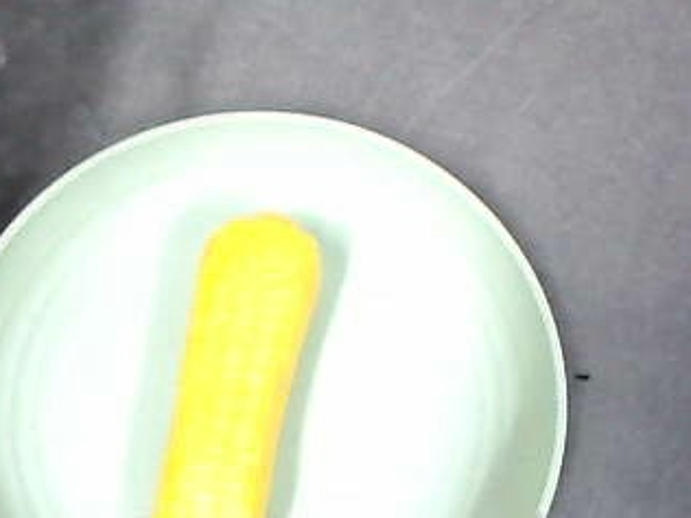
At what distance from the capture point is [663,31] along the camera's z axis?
39.5cm

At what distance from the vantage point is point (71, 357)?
33.4cm

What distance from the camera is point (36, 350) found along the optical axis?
332 millimetres

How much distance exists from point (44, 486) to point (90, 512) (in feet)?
0.057

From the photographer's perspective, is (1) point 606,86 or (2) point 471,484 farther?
(1) point 606,86

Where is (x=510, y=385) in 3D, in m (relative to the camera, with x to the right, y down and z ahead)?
(0.056, 0.043, 0.329)

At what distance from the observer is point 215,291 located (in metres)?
0.308

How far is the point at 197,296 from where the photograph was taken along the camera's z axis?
0.312m

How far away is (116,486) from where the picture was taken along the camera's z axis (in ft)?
1.049

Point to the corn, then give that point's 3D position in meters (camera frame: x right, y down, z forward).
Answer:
(232, 416), at (-0.034, 0.047, 0.293)

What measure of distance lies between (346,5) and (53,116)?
0.394 feet

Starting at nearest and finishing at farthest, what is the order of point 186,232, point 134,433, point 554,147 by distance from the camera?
point 134,433
point 186,232
point 554,147

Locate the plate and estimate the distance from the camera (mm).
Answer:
[466,363], 336 mm

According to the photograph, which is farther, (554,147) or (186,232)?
(554,147)

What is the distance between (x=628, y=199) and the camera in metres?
0.367

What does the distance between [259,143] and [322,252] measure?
0.144 ft

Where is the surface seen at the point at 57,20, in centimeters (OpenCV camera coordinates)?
(-11.0, -9.0, 38.9)

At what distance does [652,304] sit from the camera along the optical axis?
352 mm

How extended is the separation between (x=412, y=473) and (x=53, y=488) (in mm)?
118
